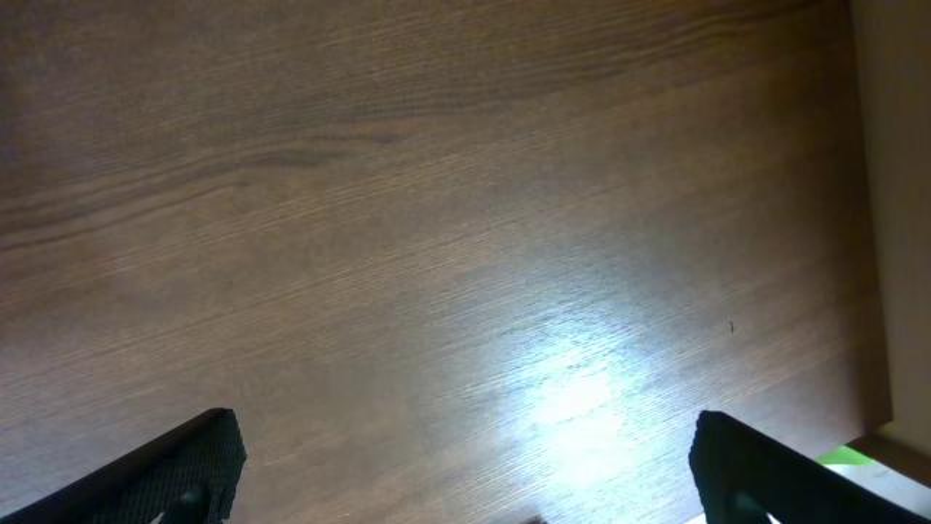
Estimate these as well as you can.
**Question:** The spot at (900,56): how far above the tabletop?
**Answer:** Approximately 0.9 in

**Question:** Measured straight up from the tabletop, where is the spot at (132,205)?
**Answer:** Approximately 0.0 in

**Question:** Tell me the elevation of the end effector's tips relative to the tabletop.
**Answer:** Approximately 9.2 in

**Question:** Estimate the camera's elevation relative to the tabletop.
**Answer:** Approximately 12.6 in

